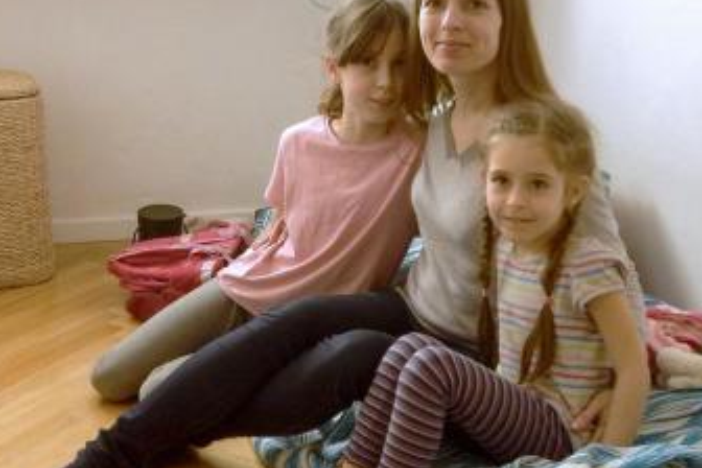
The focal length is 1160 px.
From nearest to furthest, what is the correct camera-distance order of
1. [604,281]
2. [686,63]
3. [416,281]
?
[604,281]
[416,281]
[686,63]

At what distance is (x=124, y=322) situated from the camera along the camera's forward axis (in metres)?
2.70

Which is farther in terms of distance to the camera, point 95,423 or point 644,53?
point 644,53

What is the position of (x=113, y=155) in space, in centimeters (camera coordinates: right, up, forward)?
(-66, 22, 322)

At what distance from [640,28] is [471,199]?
93cm

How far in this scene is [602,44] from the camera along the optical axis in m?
2.79

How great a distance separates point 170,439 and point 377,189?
1.92 feet

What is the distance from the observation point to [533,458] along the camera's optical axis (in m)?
1.74

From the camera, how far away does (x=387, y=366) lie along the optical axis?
1.78 meters

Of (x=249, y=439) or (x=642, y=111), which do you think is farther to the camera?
(x=642, y=111)

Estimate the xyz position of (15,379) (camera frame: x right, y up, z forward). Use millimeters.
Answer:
(-698, -302, 2384)

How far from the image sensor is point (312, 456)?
77.9 inches

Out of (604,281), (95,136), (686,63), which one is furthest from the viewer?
(95,136)

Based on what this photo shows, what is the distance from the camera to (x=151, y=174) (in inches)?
129

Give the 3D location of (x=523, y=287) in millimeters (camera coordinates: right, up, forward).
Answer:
(262, -82, 1792)

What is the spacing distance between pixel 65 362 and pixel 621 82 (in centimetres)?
140

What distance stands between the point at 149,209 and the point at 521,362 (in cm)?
150

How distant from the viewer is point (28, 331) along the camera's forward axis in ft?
8.65

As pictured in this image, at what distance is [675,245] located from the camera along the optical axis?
99.0 inches

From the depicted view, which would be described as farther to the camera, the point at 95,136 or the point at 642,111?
the point at 95,136

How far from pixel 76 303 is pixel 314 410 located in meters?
1.09

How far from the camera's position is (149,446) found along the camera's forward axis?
1.93 metres

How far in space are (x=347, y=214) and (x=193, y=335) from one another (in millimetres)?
395
